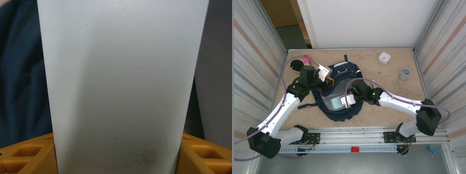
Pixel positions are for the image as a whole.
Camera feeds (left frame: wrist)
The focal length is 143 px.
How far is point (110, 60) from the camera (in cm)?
5.6
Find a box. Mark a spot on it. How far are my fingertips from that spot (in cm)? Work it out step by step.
Where the fingertips would meet: at (116, 137), depth ≈ 9.4 cm
Box: at (119, 83), depth ≈ 5.9 cm
Ahead = object depth − fingertip depth = 5.9 − 9.4 = -3.5 cm
Right of the fingertips ≈ 0.1 cm
Down from the fingertips ≈ -3.5 cm
Total distance = √(ahead² + right² + down²) = √((-3.5)² + 0.1² + (-3.5)²) = 5.0 cm
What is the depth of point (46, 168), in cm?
6.8
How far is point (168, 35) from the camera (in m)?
0.05
